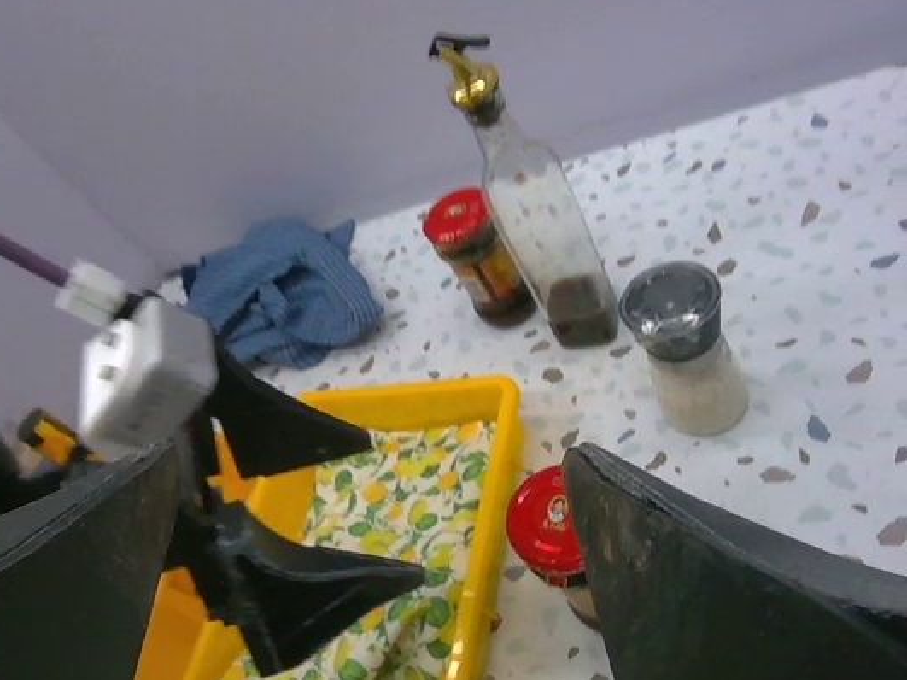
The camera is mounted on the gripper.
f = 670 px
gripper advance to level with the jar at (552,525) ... 3.7 in
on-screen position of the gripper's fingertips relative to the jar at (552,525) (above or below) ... above
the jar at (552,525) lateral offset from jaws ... right by 4.0 in
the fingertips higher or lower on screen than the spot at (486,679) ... higher
